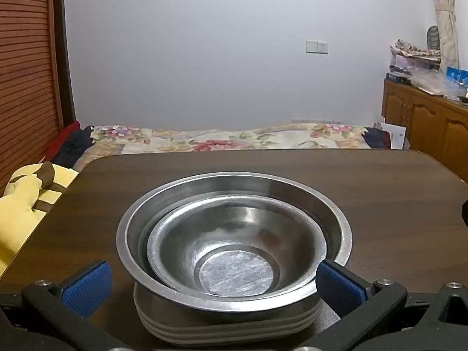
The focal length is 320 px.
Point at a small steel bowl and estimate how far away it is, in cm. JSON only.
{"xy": [231, 244], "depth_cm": 28.8}
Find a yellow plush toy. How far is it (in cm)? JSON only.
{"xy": [6, 221], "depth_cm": 47.7}
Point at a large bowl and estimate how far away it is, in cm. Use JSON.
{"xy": [304, 206], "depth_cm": 27.6}
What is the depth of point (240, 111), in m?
2.290
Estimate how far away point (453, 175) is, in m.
0.474
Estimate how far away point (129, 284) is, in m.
0.285
